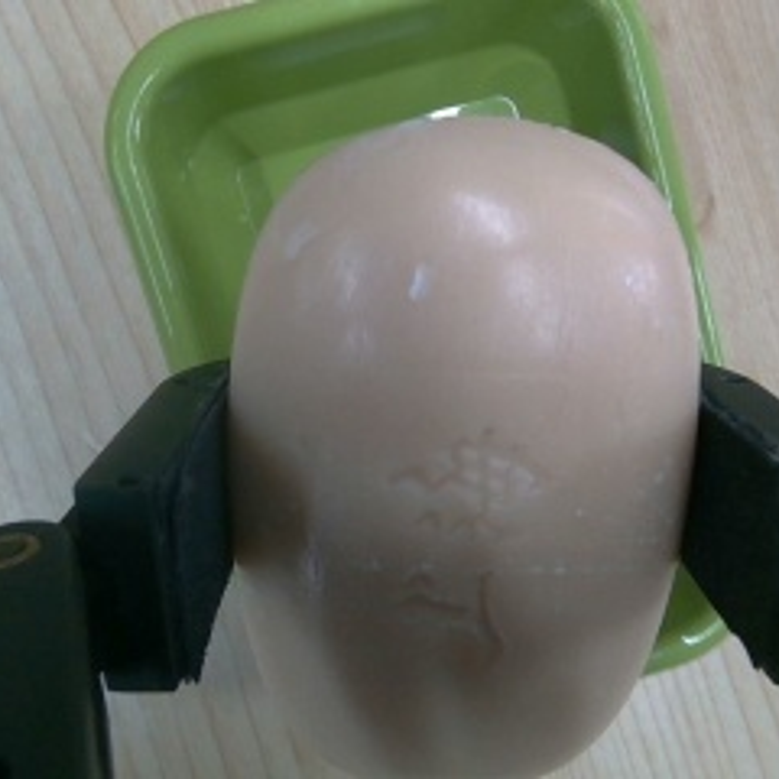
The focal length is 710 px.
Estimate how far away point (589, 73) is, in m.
0.123
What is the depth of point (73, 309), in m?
0.147
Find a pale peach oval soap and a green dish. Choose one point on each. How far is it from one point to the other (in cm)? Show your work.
Pale peach oval soap: at (465, 355), depth ~ 7.3 cm
Green dish: at (271, 79), depth ~ 12.4 cm
Difference across the image ~ 6.0 cm
Depth difference = 12.4 - 7.3 = 5.1 cm
Straight-line distance = sqrt(difference across the image**2 + depth difference**2) = sqrt(6.0**2 + 5.1**2) = 7.9 cm
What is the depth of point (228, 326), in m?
0.127
